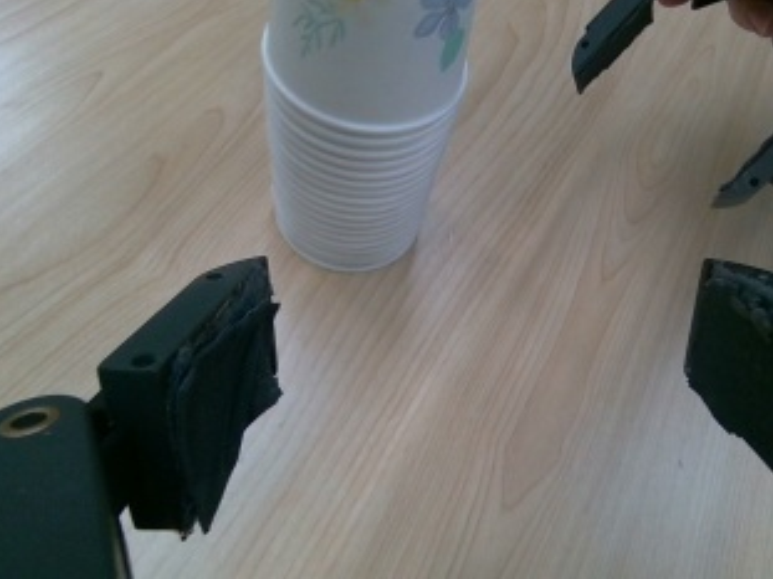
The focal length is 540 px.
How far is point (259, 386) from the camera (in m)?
0.091
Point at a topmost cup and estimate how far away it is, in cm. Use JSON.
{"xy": [366, 41], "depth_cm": 15.1}
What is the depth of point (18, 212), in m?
0.238
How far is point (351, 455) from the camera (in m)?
0.216
